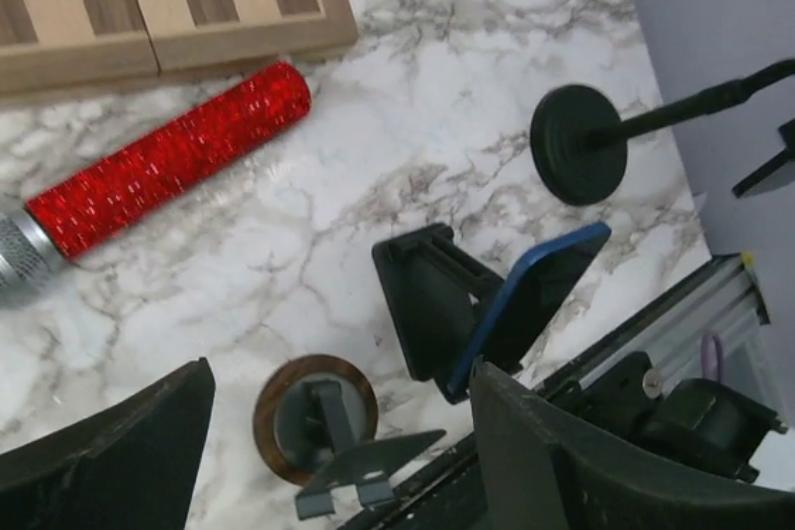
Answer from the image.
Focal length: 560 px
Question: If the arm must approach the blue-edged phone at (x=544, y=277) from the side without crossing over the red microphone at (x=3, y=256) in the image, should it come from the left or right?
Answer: right

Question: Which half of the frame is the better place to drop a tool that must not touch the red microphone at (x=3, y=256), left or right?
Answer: right

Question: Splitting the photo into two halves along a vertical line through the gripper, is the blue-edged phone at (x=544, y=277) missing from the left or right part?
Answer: left

